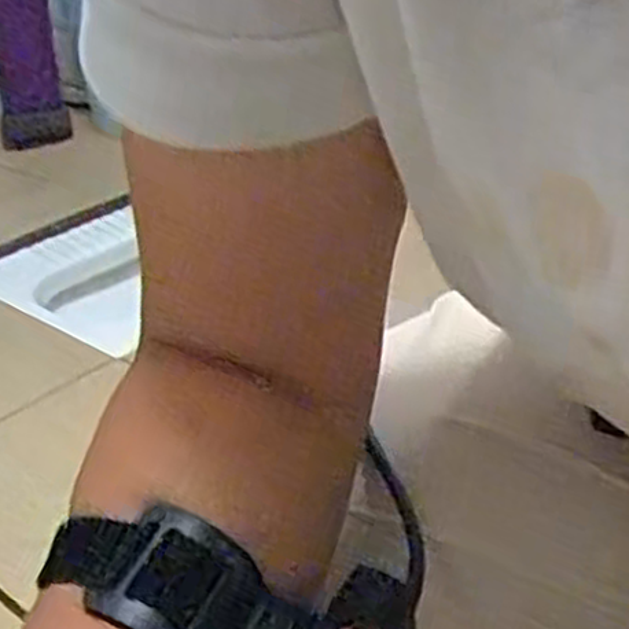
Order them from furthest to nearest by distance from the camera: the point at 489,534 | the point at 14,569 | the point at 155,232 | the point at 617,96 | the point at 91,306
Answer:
the point at 91,306
the point at 14,569
the point at 489,534
the point at 155,232
the point at 617,96

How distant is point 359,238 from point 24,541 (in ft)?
2.357

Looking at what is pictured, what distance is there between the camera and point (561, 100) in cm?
21.3

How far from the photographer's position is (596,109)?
209mm

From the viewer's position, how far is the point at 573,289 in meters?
0.238

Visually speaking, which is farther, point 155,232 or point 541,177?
point 155,232

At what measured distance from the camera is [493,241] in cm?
25.0

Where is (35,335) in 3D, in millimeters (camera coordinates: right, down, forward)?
(-410, 31, 1475)

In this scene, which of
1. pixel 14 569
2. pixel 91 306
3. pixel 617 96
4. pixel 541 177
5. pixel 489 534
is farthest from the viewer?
pixel 91 306

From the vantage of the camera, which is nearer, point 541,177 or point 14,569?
point 541,177

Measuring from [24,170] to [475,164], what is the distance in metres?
1.487

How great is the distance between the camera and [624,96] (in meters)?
0.203

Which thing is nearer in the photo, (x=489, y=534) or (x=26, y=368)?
(x=489, y=534)

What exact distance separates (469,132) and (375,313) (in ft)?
0.380

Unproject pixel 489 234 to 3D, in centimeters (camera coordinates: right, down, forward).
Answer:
(4.2, -2.0, 24.9)

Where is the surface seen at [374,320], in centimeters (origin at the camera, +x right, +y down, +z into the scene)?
(1.9, 0.2, 33.7)

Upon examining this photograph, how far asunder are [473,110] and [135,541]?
0.146 meters

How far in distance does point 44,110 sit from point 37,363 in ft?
1.211

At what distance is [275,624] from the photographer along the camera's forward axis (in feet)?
0.922

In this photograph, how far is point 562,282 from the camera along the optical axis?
0.238m

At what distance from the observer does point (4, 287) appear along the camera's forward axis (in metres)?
1.237

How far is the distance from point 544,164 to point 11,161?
149.6 centimetres

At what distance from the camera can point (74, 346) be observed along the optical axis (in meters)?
1.499
